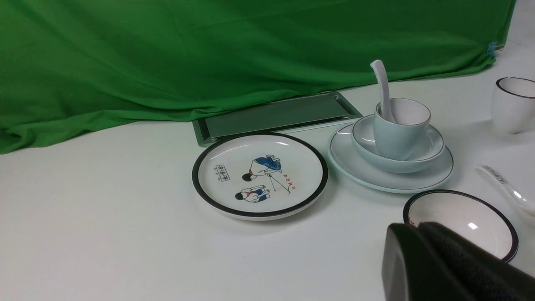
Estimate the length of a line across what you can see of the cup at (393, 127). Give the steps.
Real size ≈ 6.9 cm
Edge pixels: (373, 123), (423, 134)
Size in pixels = sqrt((423 - 373)^2 + (134 - 123)^2) = 51 px
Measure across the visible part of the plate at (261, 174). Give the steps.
Real size ≈ 18.6 cm
Edge pixels: (193, 183), (327, 171)
Size in pixels = sqrt((327 - 193)^2 + (183 - 171)^2) = 135 px
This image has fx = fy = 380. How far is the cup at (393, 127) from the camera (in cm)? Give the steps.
Depth = focal length * real size / size in pixels = 380 * 6.9 / 51 = 51.4 cm
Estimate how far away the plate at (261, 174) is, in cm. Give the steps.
Depth = focal length * real size / size in pixels = 380 * 18.6 / 135 = 52.4 cm
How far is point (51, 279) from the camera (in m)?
0.416
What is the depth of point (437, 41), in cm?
79.3
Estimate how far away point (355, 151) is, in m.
0.584
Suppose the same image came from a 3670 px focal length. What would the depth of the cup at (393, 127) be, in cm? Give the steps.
Depth = focal length * real size / size in pixels = 3670 * 6.9 / 51 = 496.5 cm
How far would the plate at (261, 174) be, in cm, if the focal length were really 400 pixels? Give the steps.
Depth = focal length * real size / size in pixels = 400 * 18.6 / 135 = 55.1 cm
